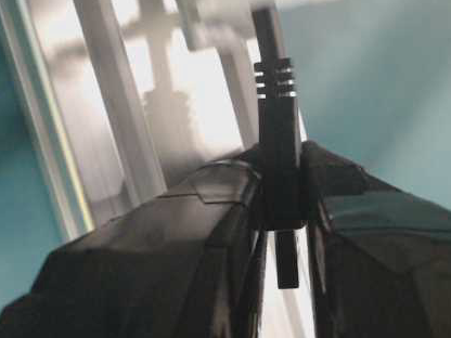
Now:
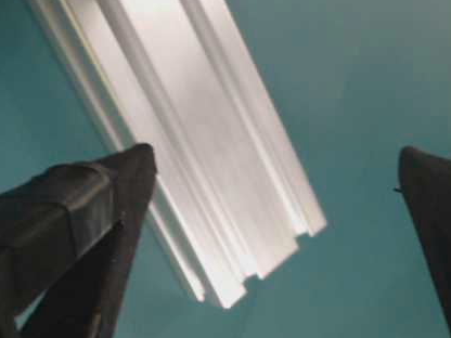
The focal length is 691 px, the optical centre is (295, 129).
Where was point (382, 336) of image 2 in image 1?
out of view
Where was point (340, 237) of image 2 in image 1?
out of view
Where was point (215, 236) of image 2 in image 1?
out of view
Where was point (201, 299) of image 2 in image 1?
out of view
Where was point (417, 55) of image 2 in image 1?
out of view
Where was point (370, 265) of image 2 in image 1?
out of view
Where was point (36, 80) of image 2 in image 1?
out of view
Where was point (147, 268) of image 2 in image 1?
out of view
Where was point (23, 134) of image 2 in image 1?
out of view
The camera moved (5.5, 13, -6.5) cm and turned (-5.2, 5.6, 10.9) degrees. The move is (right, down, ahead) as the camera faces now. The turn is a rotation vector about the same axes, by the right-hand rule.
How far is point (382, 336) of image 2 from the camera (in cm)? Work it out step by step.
Match in image 1: out of view, so can't triangulate
Depth by eye ≈ 35.0 cm
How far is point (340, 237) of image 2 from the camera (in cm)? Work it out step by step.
Match in image 1: out of view, so can't triangulate
Depth by eye ≈ 33.7 cm
